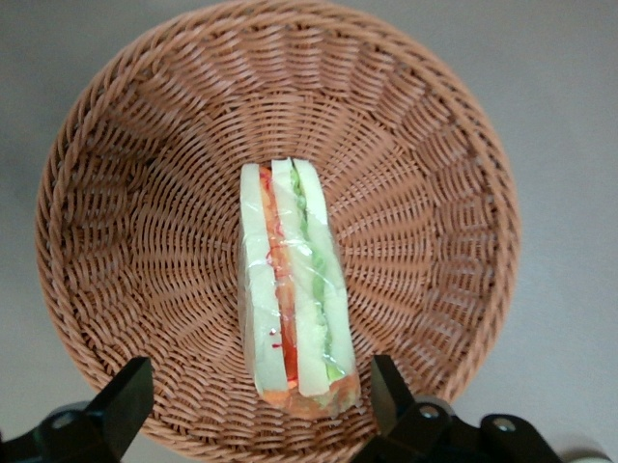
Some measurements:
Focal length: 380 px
Which of the sandwich located at [293, 298] and the spot at pixel [570, 356] is at the front, depth-wise? Answer in JSON. -> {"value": "sandwich located at [293, 298]"}
Which of the spot at pixel [291, 264] and the spot at pixel [279, 403] is at the front, depth-wise? Answer in JSON. -> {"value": "spot at pixel [279, 403]"}
Which of the spot at pixel [23, 216] and the spot at pixel [282, 178] is at the front, depth-wise? Answer in JSON. -> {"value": "spot at pixel [282, 178]"}
Let me check the distance from the spot at pixel [445, 138] to the sandwich located at [293, 298]. Answer in cm. Round it. Answer in JSON. -> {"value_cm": 14}
Work out how far the spot at pixel [570, 356] is from the spot at pixel [291, 264]. Answer in cm. Round it. Answer in JSON. -> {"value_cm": 25}
How far is the spot at pixel [279, 403] located from the spot at pixel [418, 351] in cm? Round it. Answer in JSON. -> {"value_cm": 13}
